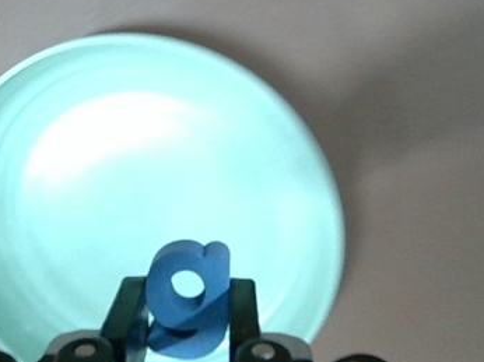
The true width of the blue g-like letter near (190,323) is 22 mm.
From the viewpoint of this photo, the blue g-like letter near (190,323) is 150 mm away.
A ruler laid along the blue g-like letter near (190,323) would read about 33 mm.
